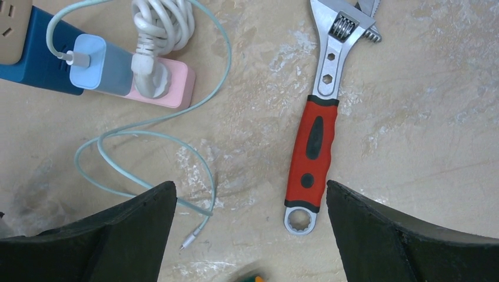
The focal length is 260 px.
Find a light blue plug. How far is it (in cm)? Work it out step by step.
Position in the image: (106, 77)
Opposite edges: (97, 91), (107, 42)
Size in pixels = √((107 − 97)² + (91 − 42)²) = 50 px
Physical size ≈ 4.0 cm
Depth = focal length × physical size / size in pixels = 260 × 4.0 / 50 = 20.8 cm
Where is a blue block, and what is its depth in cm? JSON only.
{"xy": [40, 70], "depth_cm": 19.9}
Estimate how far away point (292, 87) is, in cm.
25.2
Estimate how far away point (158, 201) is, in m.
0.118
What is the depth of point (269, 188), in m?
0.259
